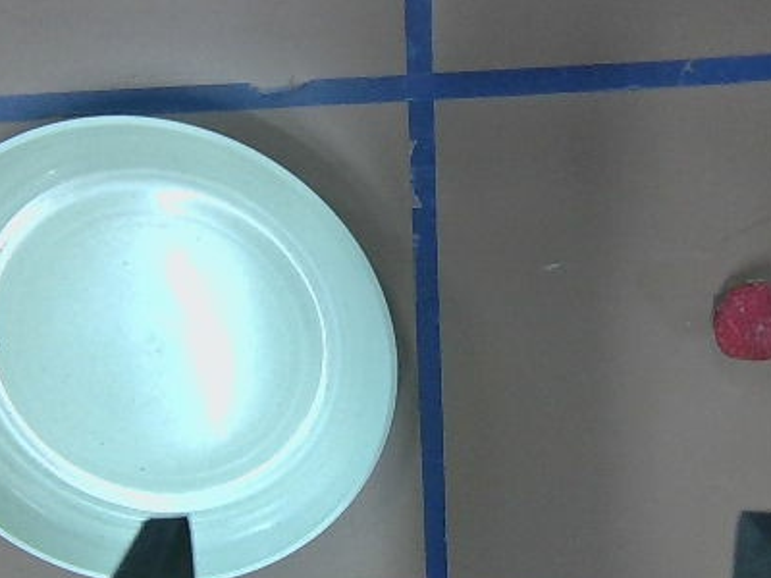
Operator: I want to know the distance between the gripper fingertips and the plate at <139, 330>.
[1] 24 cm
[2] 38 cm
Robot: 1
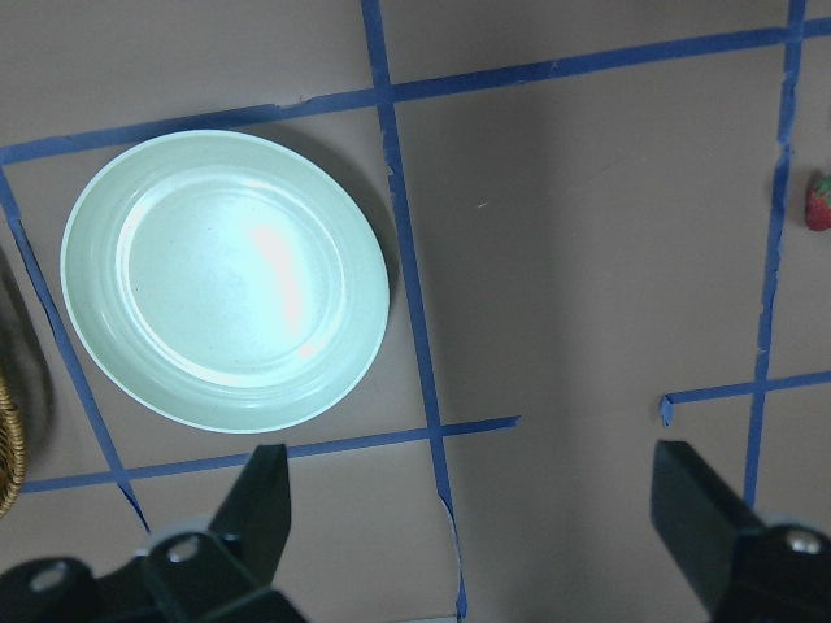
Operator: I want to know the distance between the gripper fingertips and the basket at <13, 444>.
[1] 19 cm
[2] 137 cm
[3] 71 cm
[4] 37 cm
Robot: 4
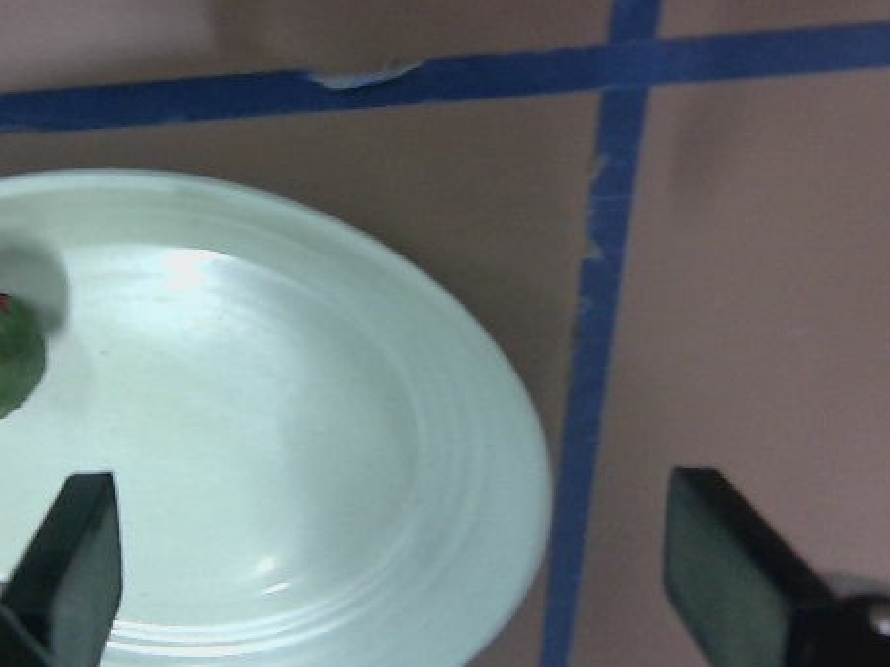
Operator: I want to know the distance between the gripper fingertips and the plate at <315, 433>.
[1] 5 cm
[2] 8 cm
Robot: 2
